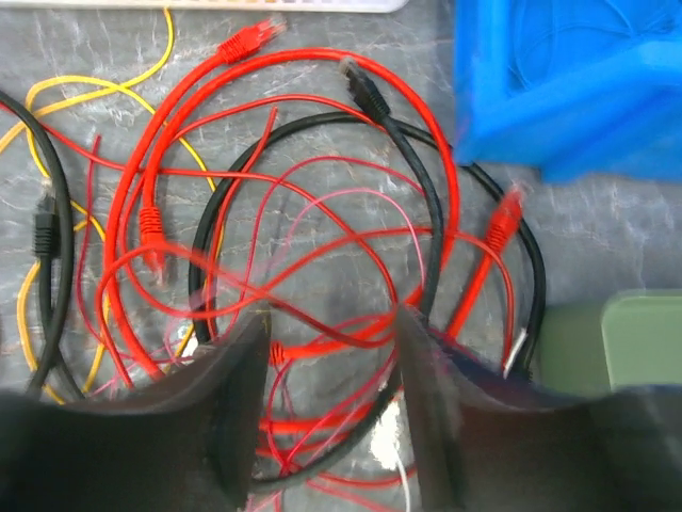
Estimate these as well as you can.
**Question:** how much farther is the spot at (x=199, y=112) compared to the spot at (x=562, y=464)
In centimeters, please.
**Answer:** 19.5 centimeters

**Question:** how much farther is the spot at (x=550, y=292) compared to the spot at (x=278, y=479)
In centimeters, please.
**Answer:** 4.1 centimeters

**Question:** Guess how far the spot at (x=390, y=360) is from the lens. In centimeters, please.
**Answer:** 22.0 centimeters

